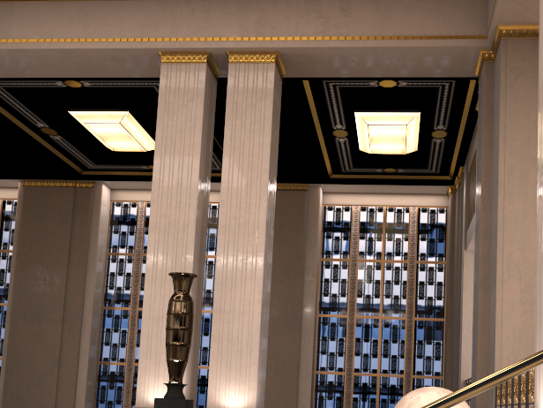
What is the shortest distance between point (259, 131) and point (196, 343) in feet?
10.7

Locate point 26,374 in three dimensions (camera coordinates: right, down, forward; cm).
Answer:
(-578, 400, 1816)

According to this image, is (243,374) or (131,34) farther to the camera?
(131,34)

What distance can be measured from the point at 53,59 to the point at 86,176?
6.63 metres

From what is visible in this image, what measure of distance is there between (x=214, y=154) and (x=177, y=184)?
18.2 feet

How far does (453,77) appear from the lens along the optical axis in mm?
12261

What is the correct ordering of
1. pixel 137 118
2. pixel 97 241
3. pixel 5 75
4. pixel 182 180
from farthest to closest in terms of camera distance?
pixel 97 241 → pixel 137 118 → pixel 5 75 → pixel 182 180

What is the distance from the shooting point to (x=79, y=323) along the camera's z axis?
18319 mm

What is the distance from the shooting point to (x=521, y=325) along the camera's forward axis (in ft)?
31.5

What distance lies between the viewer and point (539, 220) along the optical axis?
5863 mm

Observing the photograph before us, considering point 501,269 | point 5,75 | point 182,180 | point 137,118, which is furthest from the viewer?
point 137,118

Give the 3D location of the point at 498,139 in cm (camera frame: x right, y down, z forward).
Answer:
(300, -84, 1036)

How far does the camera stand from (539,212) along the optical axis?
5.88 meters

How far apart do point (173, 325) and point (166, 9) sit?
5.06 m

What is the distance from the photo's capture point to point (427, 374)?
56.9 feet

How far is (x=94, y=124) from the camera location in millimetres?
15180

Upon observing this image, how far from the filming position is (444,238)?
18.1 m

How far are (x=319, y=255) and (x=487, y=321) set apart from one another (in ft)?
26.9

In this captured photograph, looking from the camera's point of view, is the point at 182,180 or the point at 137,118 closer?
the point at 182,180

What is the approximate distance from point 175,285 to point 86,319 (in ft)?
30.5

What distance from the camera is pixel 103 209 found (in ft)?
63.0

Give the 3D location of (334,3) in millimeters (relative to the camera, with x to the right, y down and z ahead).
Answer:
(924, -2872, 11744)

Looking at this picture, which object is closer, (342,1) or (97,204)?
(342,1)
